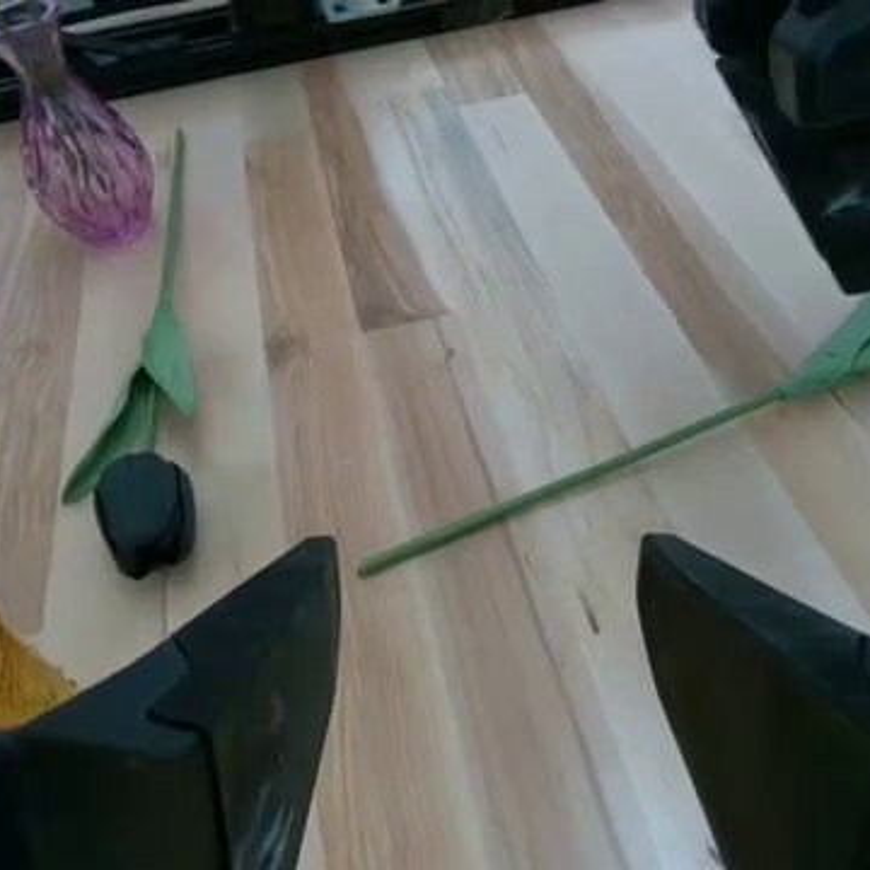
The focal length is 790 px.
1. With x increasing rightward in the image, would sorting the list [the black flower seen at (x=138, y=506), the yellow-orange flower seen at (x=673, y=436)] by descending x leave it unchanged?
No.
2. To put the black flower seen at (x=138, y=506) at the image centre by sliding the object itself, should it move left or right?
Right.
